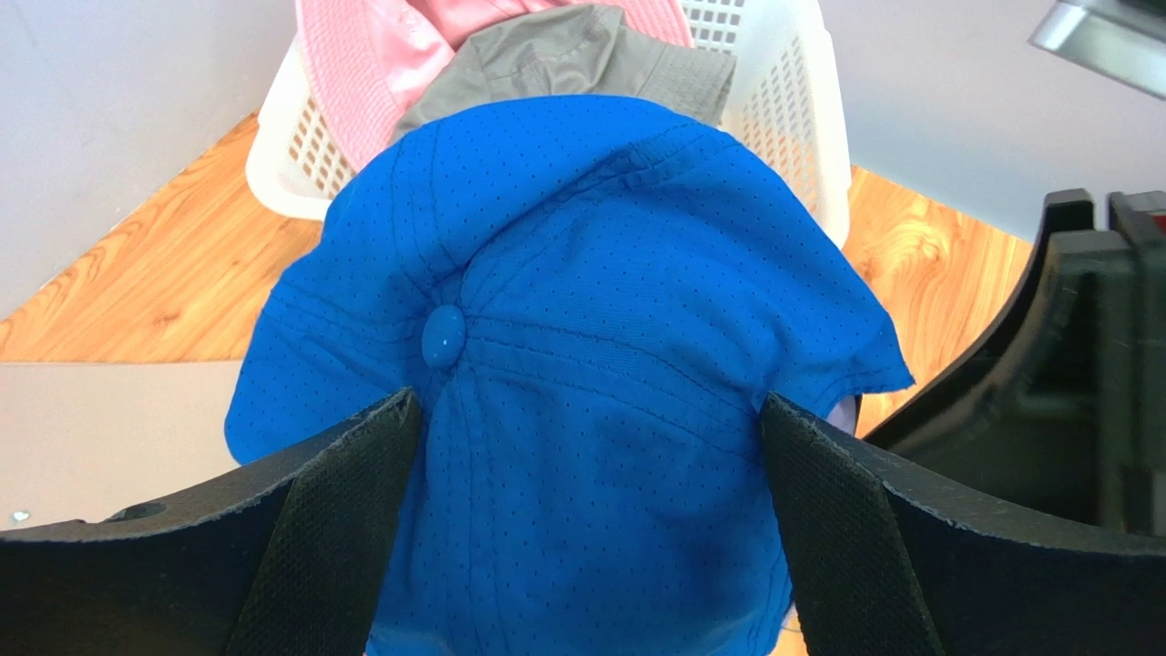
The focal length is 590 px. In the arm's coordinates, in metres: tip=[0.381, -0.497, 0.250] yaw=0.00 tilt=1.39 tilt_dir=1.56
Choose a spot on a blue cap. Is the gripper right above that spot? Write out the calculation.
Blue cap: pixel (572, 271)
Where the gripper would land: (588, 408)
Error right in the picture: about -0.005 m
Error up in the picture: about 0.023 m
Picture right, in the arm's axes = (cos(yaw), sin(yaw)) = (cos(0.00), sin(0.00)) = (1.000, 0.000)
Picture up, in the arm's axes = (-sin(yaw), cos(yaw)) = (0.000, 1.000)
Move = error right * picture right + error up * picture up = -0.005 * (1.000, 0.000) + 0.023 * (0.000, 1.000) = (-0.005, 0.023) m
Target = tip + move = (0.381, -0.497) + (-0.005, 0.023) = (0.376, -0.474) m
Length of the move = sqrt((-0.005)^2 + 0.023^2) = 0.024 m
Lined up (within 0.02 m)? 0.024 >= 0.02, so no
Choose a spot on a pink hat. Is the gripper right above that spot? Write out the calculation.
Pink hat: pixel (378, 44)
Where the gripper would land: (588, 408)
Error right in the picture: about -0.145 m
Error up in the picture: about 0.320 m
Picture right, in the arm's axes = (cos(yaw), sin(yaw)) = (cos(0.00), sin(0.00)) = (1.000, 0.000)
Picture up, in the arm's axes = (-sin(yaw), cos(yaw)) = (0.000, 1.000)
Move = error right * picture right + error up * picture up = -0.145 * (1.000, 0.000) + 0.320 * (0.000, 1.000) = (-0.145, 0.320) m
Target = tip + move = (0.381, -0.497) + (-0.145, 0.320) = (0.236, -0.177) m
Length of the move = sqrt((-0.145)^2 + 0.320^2) = 0.351 m
Lined up (within 0.02 m)? 0.351 >= 0.02, so no
